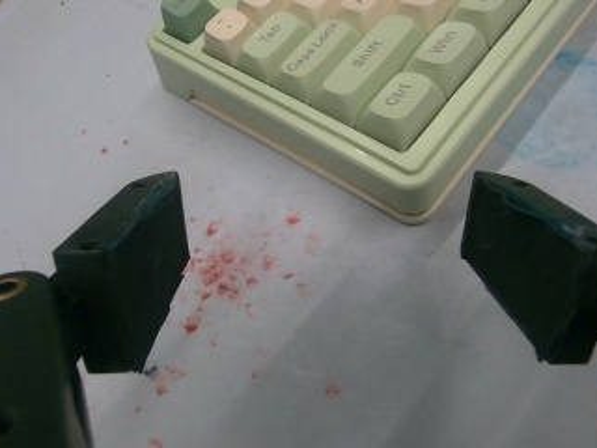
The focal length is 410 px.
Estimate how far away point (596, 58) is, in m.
0.14
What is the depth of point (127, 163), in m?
0.18
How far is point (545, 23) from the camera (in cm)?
12.6
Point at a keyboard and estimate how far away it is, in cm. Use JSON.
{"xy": [377, 86], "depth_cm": 12.6}
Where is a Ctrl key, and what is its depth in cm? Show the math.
Pixel: (407, 103)
Opposite edges: (378, 138), (427, 79)
Span in pixels = √((427 − 378)² + (138 − 79)²) = 77 px
True span ≈ 2.2 cm
Distance from the camera = focal length × true span ÷ span in pixels = 410 × 2.2 ÷ 77 = 11.7 cm
